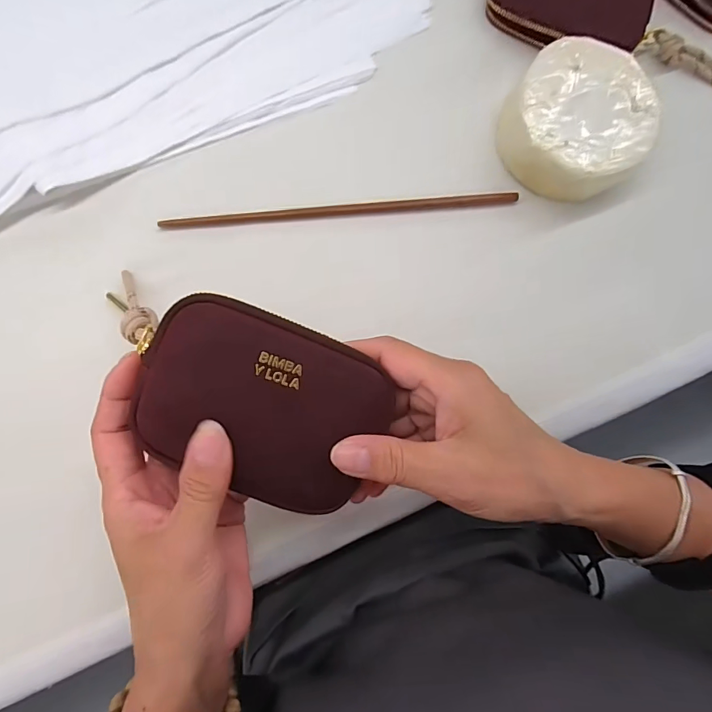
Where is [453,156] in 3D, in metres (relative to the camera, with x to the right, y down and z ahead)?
(0.070, -0.144, 0.328)

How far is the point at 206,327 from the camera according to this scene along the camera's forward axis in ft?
0.631

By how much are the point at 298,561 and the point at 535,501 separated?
0.155m

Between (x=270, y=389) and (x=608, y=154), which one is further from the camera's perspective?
(x=608, y=154)

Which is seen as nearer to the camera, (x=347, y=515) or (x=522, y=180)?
(x=347, y=515)

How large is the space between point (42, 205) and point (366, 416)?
0.246m

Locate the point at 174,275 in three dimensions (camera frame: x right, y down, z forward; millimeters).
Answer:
(-125, -54, 294)

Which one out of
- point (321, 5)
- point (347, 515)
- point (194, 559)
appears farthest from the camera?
point (321, 5)

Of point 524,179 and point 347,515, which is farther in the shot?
point 524,179

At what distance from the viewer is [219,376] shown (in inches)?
7.53

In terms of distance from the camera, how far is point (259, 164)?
0.999 ft

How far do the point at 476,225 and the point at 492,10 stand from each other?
154mm

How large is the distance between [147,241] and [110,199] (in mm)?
33

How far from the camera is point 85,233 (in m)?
0.277

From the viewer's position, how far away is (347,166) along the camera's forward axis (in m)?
0.316

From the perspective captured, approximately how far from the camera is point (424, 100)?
0.326 m

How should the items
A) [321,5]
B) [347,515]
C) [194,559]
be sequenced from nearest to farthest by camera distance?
[194,559], [347,515], [321,5]

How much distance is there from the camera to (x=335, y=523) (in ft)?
0.931

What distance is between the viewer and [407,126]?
0.324m

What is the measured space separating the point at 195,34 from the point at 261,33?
0.044 meters

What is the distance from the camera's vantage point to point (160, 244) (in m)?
0.289

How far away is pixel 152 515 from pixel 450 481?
0.436 feet

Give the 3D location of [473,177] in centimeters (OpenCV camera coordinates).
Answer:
(8.4, -12.8, 32.7)
